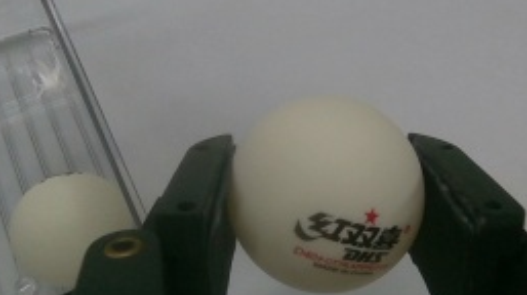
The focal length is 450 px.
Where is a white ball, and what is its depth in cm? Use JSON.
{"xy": [72, 209], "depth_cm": 14.4}
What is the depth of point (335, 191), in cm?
6.8
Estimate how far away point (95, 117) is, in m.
0.207
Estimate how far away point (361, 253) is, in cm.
6.9
